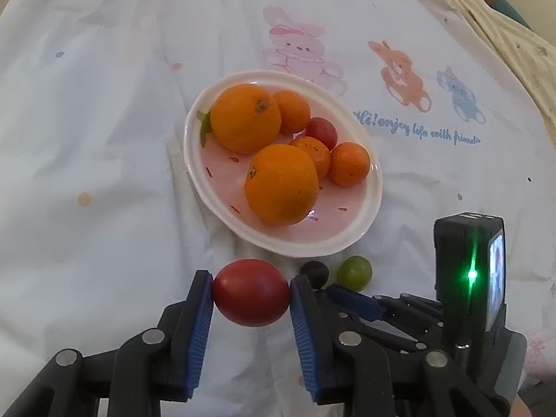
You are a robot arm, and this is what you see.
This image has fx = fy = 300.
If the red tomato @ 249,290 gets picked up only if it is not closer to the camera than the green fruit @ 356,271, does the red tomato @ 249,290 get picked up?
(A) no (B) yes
A
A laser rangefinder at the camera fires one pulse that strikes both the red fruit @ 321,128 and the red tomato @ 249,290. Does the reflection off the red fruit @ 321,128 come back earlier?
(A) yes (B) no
B
